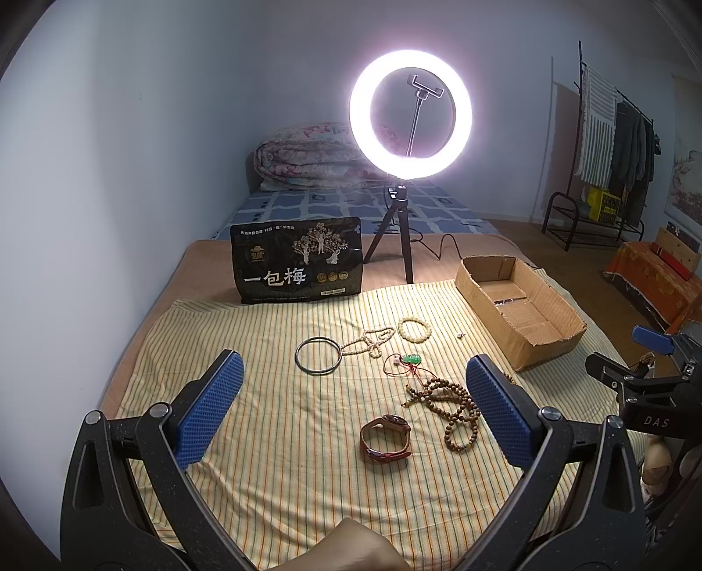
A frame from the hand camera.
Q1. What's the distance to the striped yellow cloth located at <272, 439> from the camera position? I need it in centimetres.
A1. 27 cm

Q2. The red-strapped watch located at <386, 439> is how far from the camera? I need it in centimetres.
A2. 28 cm

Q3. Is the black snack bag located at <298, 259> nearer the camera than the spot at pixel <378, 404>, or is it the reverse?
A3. The spot at pixel <378, 404>

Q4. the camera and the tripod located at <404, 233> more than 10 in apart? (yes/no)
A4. Yes

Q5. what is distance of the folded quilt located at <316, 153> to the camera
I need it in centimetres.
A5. 117 cm

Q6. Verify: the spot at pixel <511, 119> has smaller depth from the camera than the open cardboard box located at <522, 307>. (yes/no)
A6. No

